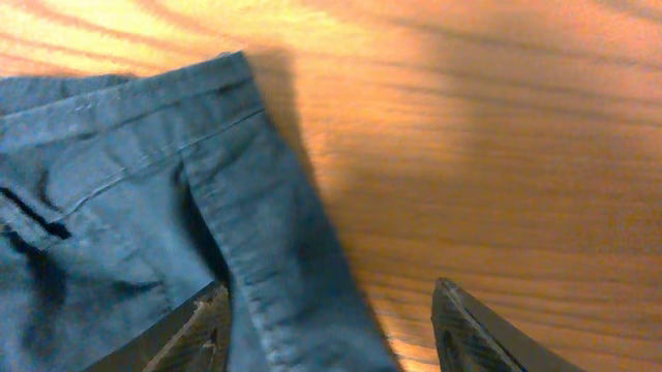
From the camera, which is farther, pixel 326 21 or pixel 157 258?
pixel 326 21

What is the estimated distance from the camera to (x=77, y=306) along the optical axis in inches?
5.87

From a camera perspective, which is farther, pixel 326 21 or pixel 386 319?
pixel 326 21

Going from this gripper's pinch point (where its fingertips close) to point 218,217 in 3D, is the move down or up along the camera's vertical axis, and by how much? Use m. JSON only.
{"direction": "up", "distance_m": 0.020}

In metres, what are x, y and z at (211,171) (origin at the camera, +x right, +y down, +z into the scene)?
(-0.054, -0.006, 0.154)

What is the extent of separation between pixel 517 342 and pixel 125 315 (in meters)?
0.15

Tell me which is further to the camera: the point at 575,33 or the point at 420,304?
the point at 575,33

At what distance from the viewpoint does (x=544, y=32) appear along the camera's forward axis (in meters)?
0.16

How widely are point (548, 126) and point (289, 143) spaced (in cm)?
11.8

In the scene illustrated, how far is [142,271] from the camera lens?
0.15 metres

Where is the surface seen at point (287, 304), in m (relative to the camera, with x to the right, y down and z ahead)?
(-0.017, 0.050, 0.140)

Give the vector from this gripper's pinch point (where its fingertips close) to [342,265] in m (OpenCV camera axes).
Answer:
(0.007, 0.000, 0.048)

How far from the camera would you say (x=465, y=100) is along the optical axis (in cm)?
15.5

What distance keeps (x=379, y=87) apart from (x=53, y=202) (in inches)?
6.48

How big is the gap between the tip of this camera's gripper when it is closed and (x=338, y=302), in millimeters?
47

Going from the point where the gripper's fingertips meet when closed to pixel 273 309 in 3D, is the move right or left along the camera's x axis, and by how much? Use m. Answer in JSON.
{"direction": "left", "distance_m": 0.022}

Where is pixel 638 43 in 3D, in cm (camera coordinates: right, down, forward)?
(14.3, -6.5, 15.4)

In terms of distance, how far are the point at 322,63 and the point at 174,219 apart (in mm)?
102

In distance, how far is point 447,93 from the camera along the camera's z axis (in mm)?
157

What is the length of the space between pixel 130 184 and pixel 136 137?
0.02 metres

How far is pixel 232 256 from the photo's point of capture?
146mm

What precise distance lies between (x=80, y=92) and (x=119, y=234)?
8.0cm

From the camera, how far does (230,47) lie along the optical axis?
0.570 ft

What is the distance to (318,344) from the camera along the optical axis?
13.6cm

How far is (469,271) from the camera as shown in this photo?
139mm
